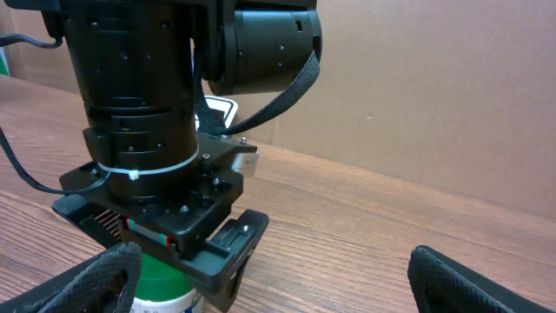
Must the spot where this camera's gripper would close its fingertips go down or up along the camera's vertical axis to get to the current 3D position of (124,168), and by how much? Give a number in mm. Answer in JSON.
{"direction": "up", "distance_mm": 28}

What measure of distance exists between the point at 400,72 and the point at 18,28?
99.6cm

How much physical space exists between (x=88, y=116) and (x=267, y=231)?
0.934ft

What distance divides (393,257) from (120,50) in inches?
15.26

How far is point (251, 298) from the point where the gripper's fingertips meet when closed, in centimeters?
22.6

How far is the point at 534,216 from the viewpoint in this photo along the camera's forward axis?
1.825ft

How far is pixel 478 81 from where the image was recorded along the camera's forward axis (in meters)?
0.510

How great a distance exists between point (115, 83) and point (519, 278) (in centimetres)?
52.0

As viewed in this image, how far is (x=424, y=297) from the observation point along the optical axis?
0.280 feet

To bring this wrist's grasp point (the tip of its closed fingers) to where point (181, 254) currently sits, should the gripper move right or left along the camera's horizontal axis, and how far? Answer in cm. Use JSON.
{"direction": "left", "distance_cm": 5.2}

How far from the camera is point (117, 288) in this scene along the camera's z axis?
84 mm

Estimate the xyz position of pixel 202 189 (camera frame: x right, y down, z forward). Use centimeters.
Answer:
(-4.7, 2.2, 18.1)

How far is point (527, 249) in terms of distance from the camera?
45.0cm

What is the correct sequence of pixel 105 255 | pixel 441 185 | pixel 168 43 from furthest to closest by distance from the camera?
pixel 441 185 → pixel 168 43 → pixel 105 255

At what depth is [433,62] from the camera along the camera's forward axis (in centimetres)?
51.8

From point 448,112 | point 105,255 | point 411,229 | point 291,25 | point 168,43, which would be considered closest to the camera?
point 105,255

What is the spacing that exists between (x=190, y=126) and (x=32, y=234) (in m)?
0.291

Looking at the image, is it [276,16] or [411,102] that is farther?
[411,102]

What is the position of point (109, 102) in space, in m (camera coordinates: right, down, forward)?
(-0.080, -0.026, 0.135)

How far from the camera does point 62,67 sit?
776 millimetres

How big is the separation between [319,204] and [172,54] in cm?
37.5

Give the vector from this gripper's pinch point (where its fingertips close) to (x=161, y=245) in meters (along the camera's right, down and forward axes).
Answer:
(-0.064, 0.016, 0.062)

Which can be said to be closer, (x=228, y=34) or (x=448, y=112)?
(x=228, y=34)

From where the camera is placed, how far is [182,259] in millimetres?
156

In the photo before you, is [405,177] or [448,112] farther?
[405,177]

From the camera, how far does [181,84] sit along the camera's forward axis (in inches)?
5.88

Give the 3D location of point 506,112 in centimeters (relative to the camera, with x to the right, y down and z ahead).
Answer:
(42.6, -7.9, 51.6)
